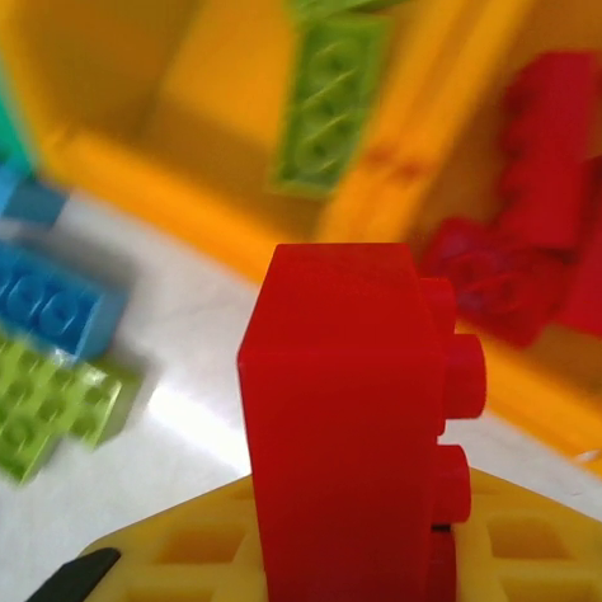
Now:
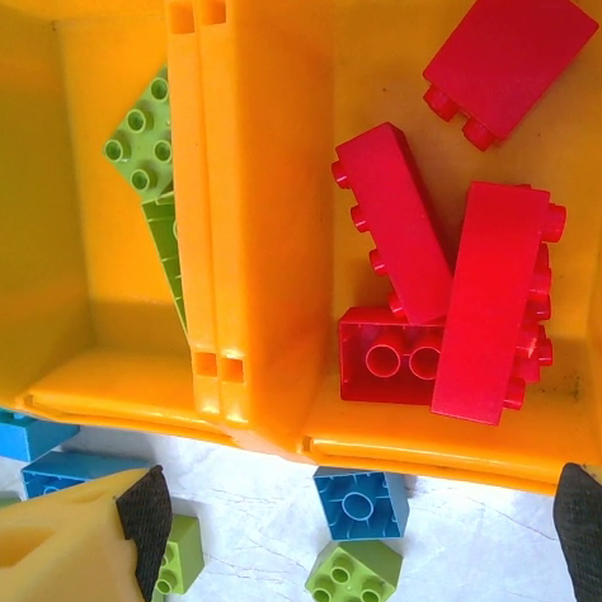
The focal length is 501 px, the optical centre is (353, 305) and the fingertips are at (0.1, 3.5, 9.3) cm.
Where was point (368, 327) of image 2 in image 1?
[468, 237]
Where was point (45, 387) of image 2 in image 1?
[93, 139]
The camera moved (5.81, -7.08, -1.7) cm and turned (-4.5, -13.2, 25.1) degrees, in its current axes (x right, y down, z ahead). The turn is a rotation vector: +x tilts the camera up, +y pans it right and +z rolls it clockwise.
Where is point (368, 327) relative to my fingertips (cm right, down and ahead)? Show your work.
In image 1: (468, 237)
Lens distortion: small
Corrected for the turn = (468, 237) rotated by (4.5, 13.2, -25.1) degrees = (544, 118)
Parallax in y = 118 - 327 = -209 px
Pixels from centre = 118 - 305 = -187 px
Depth = (focal length · move down - pixels from centre · move ahead) / parallax = (501 · (-7.08) - (-187) · (-1.7)) / (-209) = (-3547.08 - 317.9) / (-209) = -3864.98 / (-209) = 18.5 cm
Right of the camera = (x - centre x) · depth / focal length = (368 - 353) · 18.5 / 501 = 0.6 cm
Down from the camera = (y - centre y) · depth / focal length = (327 - 305) · 18.5 / 501 = 0.8 cm
From the fingertips = (right, down, depth) - fingertips = (0.6, 0.8, 18.5) - (0.1, 3.5, 9.3) = (0.5, -2.7, 9.2) cm
Between the fingers? no
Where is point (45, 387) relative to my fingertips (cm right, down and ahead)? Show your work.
In image 1: (93, 139)
Lens distortion: small
Corrected for the turn = (93, 139) rotated by (4.5, 13.2, -25.1) degrees = (171, 208)
Parallax in y = 208 - 387 = -179 px
Pixels from centre = 208 - 305 = -97 px
Depth = (focal length · move down - pixels from centre · move ahead) / parallax = (501 · (-7.08) - (-97) · (-1.7)) / (-179) = (-3547.08 - 164.9) / (-179) = -3711.98 / (-179) = 20.7 cm
Right of the camera ≈ -12.9 cm
Down from the camera ≈ 3.5 cm
From the fingertips = (right, down, depth) - fingertips = (-12.9, 3.5, 20.7) - (0.1, 3.5, 9.3) = (-13.0, 0.0, 11.4) cm
Between the fingers? no
